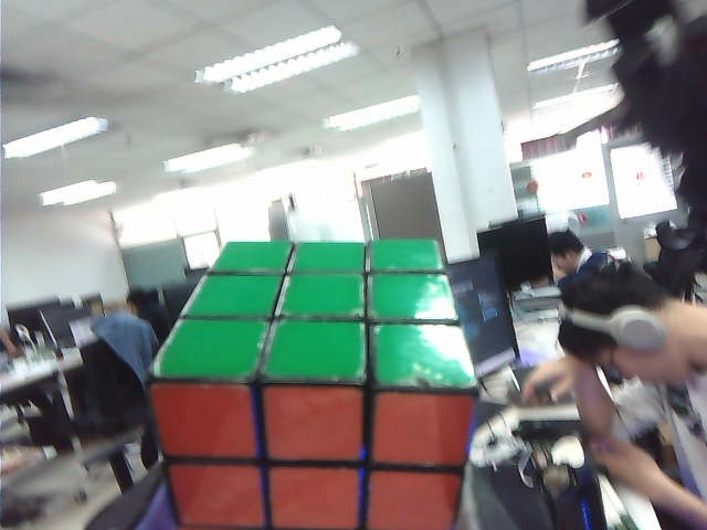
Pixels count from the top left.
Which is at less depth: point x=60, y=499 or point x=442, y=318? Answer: Point x=442, y=318
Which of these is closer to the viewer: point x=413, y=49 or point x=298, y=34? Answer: Point x=298, y=34
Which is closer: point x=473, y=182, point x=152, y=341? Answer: Point x=152, y=341
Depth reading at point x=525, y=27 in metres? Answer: 3.98 meters
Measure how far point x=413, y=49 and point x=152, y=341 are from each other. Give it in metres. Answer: 3.03 meters
